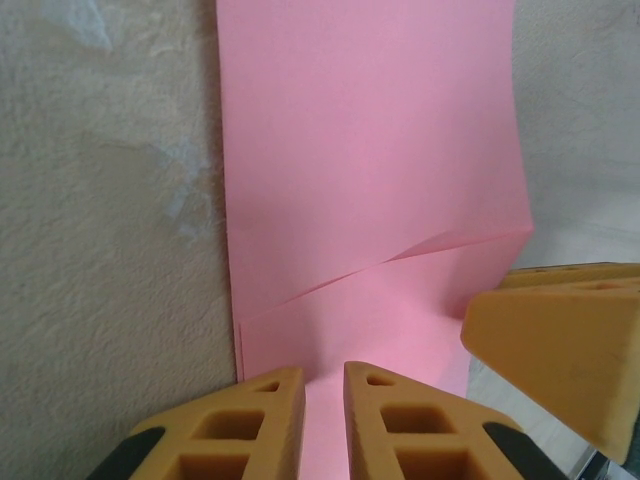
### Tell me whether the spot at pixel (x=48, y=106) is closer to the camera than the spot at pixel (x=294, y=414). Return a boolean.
True

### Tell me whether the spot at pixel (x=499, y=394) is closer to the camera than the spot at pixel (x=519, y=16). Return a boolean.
False

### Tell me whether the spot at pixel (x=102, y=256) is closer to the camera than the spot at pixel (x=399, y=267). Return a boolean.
True

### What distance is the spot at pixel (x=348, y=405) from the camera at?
3.2 in.

